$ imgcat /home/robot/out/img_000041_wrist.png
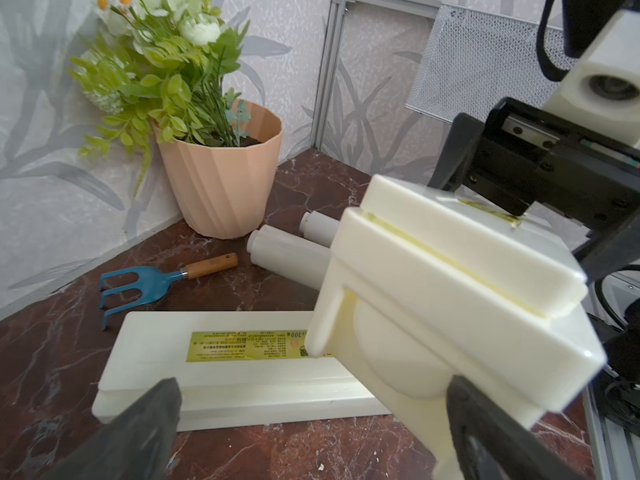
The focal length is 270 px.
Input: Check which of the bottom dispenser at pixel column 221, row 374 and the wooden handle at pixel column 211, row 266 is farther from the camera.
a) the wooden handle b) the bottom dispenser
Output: a)
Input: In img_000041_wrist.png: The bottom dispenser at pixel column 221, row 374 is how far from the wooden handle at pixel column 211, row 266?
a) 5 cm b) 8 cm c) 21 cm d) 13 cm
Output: c)
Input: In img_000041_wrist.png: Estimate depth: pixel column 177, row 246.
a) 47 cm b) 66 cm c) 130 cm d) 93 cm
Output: a)
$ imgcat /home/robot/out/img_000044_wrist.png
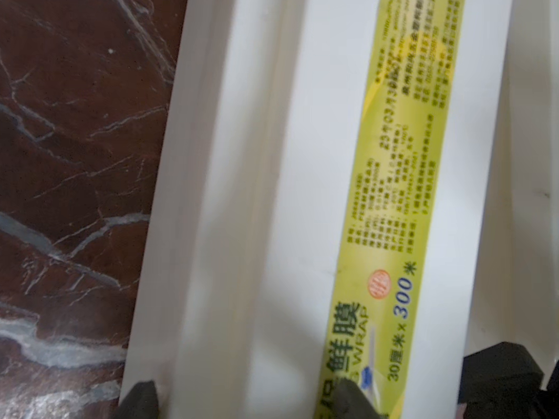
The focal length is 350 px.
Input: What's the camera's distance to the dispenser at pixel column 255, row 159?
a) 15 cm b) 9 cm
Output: b)
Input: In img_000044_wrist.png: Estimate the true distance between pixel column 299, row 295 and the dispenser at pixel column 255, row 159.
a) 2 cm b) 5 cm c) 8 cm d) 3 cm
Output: d)
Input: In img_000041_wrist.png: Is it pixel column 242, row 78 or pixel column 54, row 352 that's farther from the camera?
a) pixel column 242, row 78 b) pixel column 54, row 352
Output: a)
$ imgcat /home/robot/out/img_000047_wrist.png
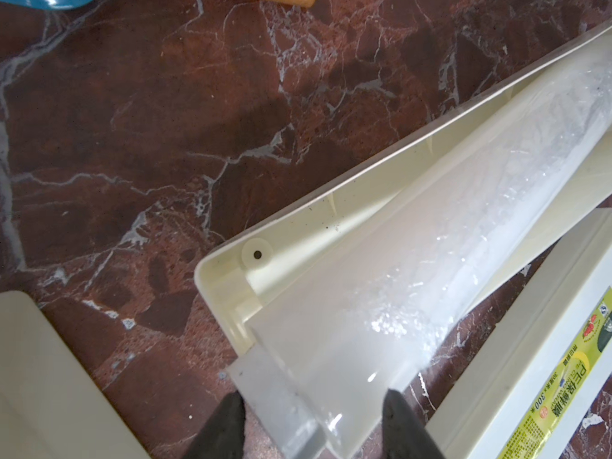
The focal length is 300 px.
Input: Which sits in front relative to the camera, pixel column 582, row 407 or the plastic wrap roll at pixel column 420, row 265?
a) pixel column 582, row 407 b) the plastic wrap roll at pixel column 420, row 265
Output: b)
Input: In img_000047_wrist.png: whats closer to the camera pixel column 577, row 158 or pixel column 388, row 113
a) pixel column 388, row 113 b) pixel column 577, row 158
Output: b)
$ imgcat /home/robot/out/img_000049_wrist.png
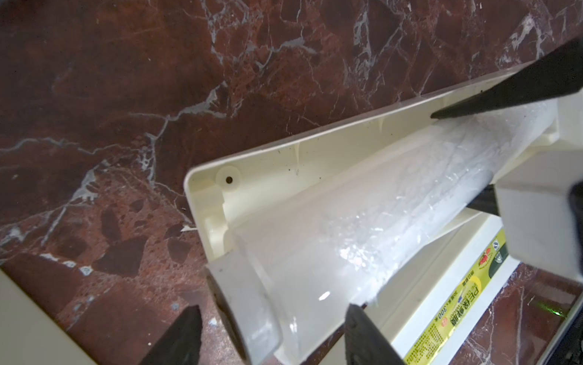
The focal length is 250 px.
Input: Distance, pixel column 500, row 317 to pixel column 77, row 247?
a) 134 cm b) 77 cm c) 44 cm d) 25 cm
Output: c)
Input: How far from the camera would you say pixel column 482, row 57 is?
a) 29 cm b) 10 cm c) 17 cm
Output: a)
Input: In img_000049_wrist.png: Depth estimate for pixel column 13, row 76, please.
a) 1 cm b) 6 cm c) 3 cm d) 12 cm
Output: d)
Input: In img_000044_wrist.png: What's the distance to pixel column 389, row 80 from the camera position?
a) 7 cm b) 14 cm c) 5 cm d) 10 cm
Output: d)
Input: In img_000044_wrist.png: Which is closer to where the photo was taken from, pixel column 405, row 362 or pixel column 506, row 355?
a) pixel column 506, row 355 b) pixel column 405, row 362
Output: b)
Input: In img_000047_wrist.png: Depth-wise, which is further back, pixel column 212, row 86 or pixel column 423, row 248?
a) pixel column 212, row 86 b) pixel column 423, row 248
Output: a)
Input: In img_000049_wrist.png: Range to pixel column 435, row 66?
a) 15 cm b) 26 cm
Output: b)
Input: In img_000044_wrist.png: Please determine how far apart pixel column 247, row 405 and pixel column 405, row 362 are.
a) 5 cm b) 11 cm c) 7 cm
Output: a)
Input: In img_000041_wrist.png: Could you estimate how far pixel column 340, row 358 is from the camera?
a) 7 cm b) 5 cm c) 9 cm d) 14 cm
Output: d)
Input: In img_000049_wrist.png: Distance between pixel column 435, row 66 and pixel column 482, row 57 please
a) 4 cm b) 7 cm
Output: b)
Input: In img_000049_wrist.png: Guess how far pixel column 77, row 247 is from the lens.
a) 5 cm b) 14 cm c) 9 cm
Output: b)
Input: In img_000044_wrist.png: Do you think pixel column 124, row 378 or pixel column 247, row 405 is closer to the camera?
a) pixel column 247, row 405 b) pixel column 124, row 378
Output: a)
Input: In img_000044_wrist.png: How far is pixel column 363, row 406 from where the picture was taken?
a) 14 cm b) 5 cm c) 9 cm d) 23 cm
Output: c)
